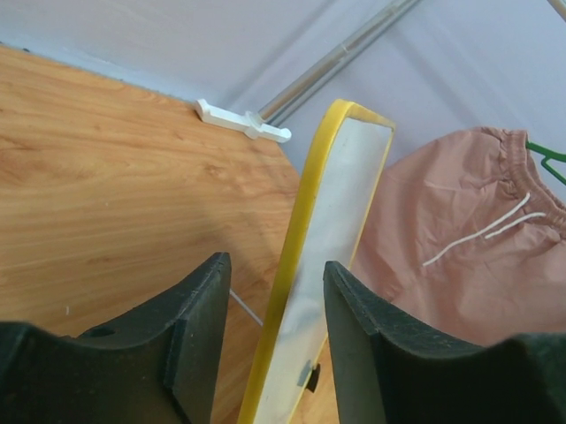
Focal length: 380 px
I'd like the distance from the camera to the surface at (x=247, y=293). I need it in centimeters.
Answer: Estimated at 46.5 centimeters.
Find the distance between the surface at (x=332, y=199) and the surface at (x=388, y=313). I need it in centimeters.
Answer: The distance is about 7.0 centimeters.
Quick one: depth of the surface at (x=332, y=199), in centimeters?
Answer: Its depth is about 15.3 centimeters.
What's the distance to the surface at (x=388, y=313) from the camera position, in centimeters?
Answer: Around 9.0 centimeters.
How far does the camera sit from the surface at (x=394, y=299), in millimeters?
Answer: 716 millimeters or so.
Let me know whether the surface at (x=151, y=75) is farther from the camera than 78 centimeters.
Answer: no
